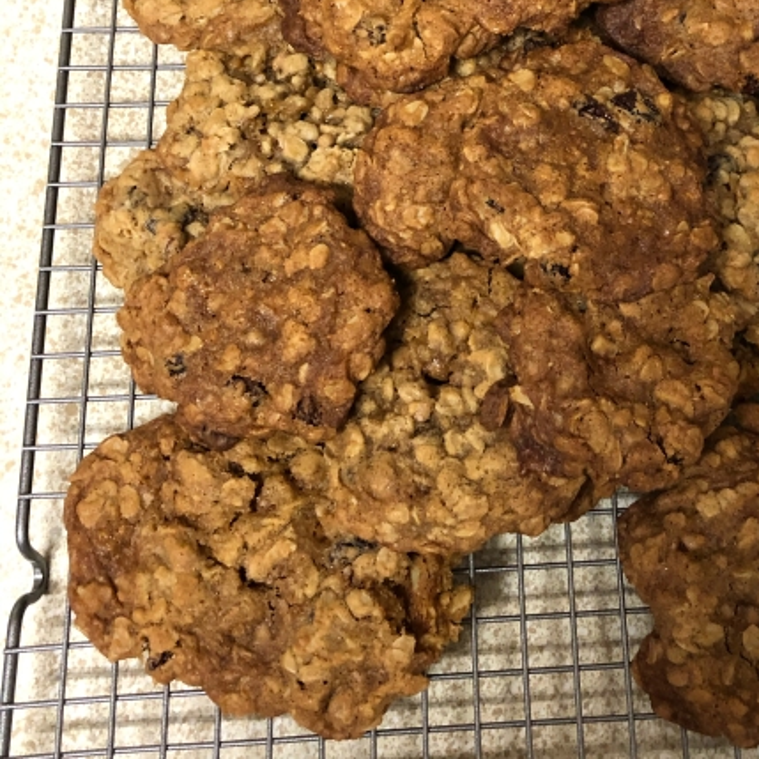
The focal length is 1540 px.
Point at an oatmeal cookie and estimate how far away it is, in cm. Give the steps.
Location: (246, 582)
Opposite edges: (69, 494), (427, 667)
Size in pixels = sqrt((427 - 69)**2 + (667 - 494)**2) = 398 px
Real size ~ 10.0 cm
Distance from the camera = focal length * real size / size in pixels = 1540 * 10.0 / 398 = 38.7 cm
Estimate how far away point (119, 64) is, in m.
0.475
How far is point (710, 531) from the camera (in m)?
0.397
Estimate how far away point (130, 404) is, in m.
0.452
